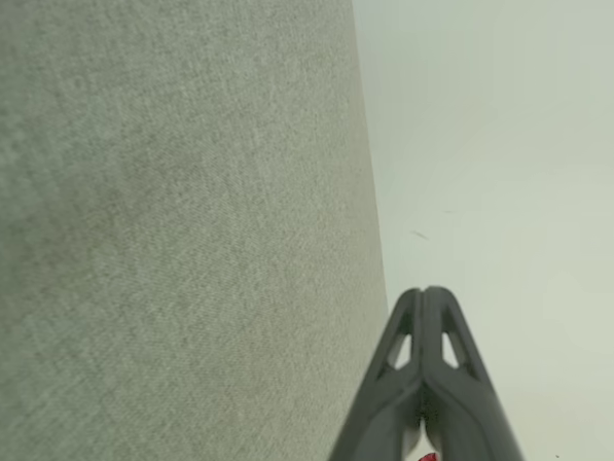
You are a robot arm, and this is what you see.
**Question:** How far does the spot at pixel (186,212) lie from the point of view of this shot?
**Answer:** 18.0 cm

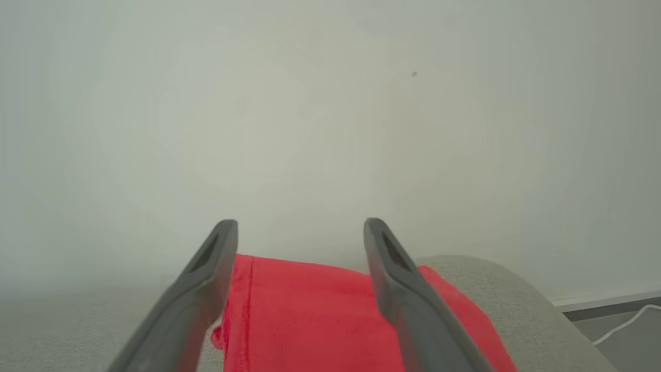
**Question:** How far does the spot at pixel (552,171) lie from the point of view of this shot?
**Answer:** 48.7 cm

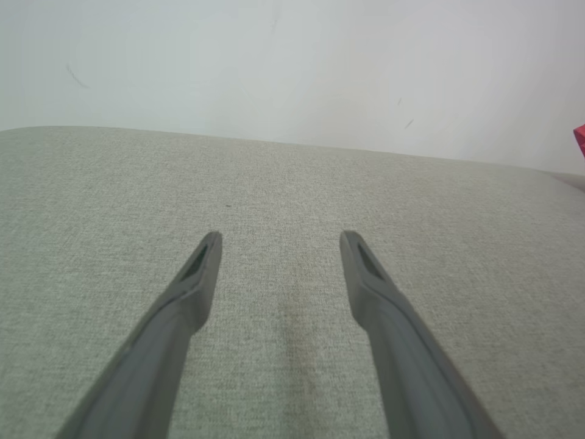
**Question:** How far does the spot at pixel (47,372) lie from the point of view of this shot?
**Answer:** 10.8 cm

